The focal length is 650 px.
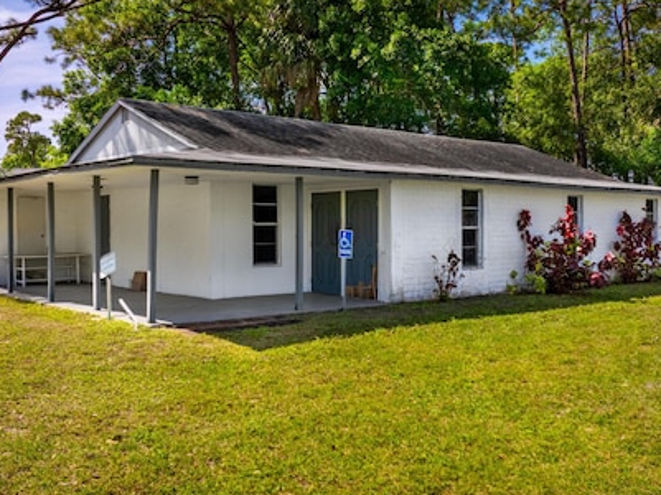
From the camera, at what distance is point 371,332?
29.0 feet

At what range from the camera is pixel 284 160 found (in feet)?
36.3

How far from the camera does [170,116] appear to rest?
13718 millimetres

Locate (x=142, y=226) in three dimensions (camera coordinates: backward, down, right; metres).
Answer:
(-14.71, -0.45, -4.18)

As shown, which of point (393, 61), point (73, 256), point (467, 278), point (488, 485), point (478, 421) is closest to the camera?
point (488, 485)

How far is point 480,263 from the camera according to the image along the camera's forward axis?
13332 mm

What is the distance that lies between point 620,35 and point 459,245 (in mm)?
25177

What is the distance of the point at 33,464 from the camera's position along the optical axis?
4.48 m

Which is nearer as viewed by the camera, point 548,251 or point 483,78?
point 548,251

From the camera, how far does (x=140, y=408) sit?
18.5 feet

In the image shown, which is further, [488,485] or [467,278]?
[467,278]

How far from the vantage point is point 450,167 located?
14757mm

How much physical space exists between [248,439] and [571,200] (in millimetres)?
12591

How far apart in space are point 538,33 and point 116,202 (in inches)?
1070

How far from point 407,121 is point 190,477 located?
2363cm

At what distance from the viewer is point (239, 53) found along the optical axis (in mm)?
29478

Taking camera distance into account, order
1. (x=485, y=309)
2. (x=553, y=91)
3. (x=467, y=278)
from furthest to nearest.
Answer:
1. (x=553, y=91)
2. (x=467, y=278)
3. (x=485, y=309)

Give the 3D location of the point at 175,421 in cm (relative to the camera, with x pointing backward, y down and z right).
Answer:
(-529, 141, -125)

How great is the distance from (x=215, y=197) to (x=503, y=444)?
28.4 feet

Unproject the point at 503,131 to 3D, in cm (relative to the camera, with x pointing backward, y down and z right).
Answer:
(-2911, -517, 773)

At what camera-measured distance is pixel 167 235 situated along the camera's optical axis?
13774 millimetres

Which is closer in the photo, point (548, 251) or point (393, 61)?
point (548, 251)

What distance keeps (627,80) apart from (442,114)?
970cm
